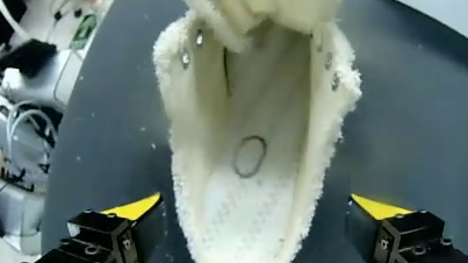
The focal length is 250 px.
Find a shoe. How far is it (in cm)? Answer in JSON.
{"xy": [252, 129], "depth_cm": 18.6}
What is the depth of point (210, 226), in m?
0.14
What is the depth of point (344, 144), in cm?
19.9
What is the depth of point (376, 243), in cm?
7.5
